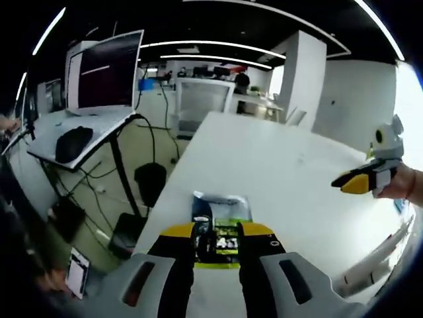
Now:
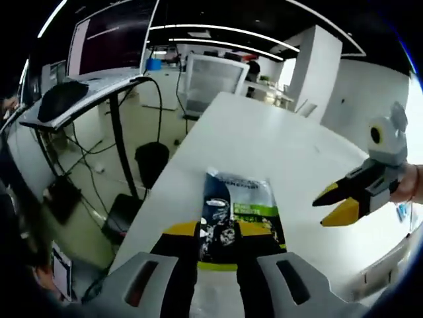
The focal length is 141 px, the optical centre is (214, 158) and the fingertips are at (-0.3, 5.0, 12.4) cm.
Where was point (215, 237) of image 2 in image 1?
[201, 244]
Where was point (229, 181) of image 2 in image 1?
[212, 201]
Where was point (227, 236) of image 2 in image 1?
[210, 243]
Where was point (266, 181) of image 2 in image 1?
[245, 198]
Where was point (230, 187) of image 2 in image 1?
[212, 205]
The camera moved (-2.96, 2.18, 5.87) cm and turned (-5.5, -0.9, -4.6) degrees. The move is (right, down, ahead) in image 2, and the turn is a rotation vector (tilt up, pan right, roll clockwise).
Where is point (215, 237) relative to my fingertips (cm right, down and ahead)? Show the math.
Match in image 1: (201, 244)
Lens distortion: too large to triangulate
Depth by eye ≈ 14.7 cm
Right of the camera ≈ 0.2 cm
Down from the camera ≈ 9.2 cm
From the fingertips = (right, down, depth) - fingertips = (0.2, 9.2, 14.7) - (-0.3, 5.0, 12.4) = (0.5, 4.2, 2.3) cm
If I closed now, would that point be between the fingertips? no
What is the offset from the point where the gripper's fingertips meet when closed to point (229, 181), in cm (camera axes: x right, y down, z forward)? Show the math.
Match in image 1: (212, 201)
Lens distortion: small
Without the rotation = (212, 201) rotated by (5.5, 0.9, 4.6) degrees = (211, 186)
Disparity in x = 211 - 229 = -18 px
Pixels from centre = 211 - 214 = -3 px
Depth = (focal length · move right - pixels from centre · move ahead) / disparity = (141 · (-2.96) - (-3) · 5.87) / (-18) = (-417.36 - (-17.61)) / (-18) = -399.75 / (-18) = 22.2 cm
Right of the camera ≈ 2.5 cm
Down from the camera ≈ 3.7 cm
From the fingertips = (right, down, depth) - fingertips = (2.5, 3.7, 22.2) - (-0.3, 5.0, 12.4) = (2.8, -1.3, 9.8) cm
If I closed now, would that point be between the fingertips? no
